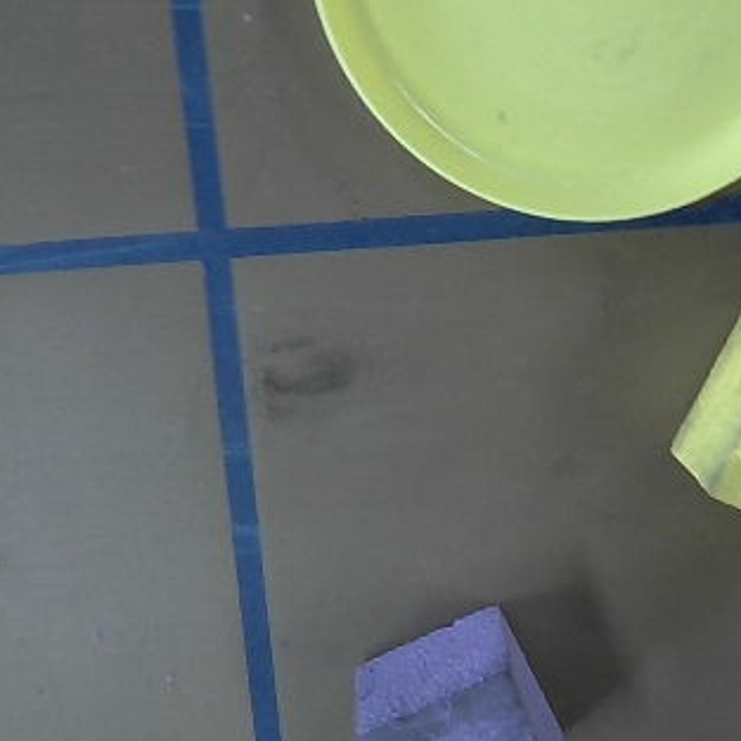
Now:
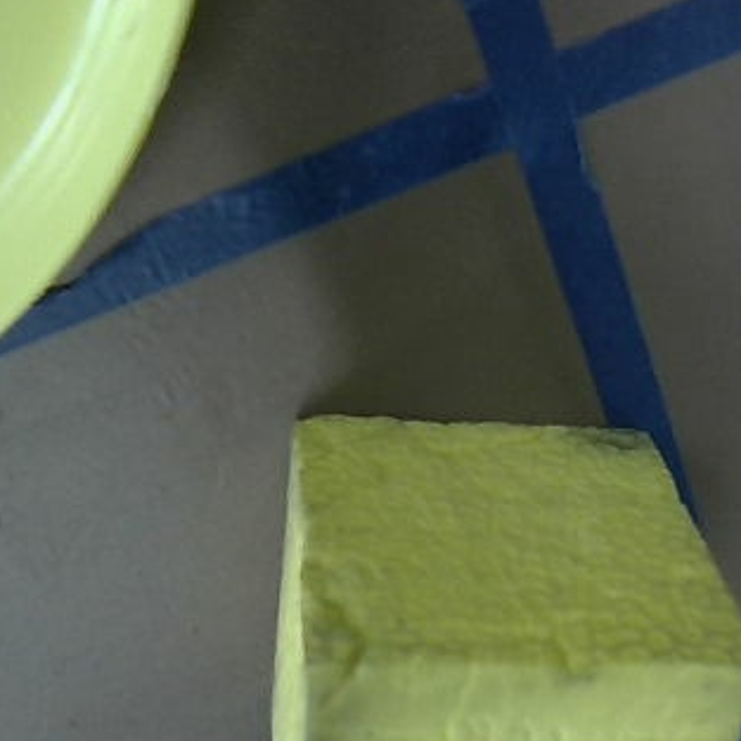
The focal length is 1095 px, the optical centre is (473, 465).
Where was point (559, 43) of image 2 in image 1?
out of view
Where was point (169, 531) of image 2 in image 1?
[671, 334]
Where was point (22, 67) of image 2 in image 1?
[733, 115]
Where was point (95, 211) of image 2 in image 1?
out of view
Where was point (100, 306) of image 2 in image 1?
[698, 220]
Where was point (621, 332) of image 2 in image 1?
out of view
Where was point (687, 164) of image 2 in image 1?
out of view
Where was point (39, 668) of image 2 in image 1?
[579, 384]
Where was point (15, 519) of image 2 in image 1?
[613, 303]
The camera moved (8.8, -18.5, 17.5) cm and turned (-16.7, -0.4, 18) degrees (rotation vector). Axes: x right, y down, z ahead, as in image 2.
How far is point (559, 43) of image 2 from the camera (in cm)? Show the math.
Match in image 1: out of view, so can't triangulate
Depth by eye: about 15.2 cm
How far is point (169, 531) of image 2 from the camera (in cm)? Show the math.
Match in image 1: (671, 334)
Lens distortion: small
Corrected for the turn = (671, 334) rotated by (16.7, 0.4, -18) degrees = (589, -70)
Parallax in y = -70 - 531 = -601 px
Pixels from centre = -70 - 465 = -535 px
Depth = (focal length * move down - pixels from centre * move ahead) / parallax = (1095 * (-18.5) - (-535) * 17.5) / (-601) = (-20257.5 - (-9362.5)) / (-601) = -10895 / (-601) = 18.1 cm
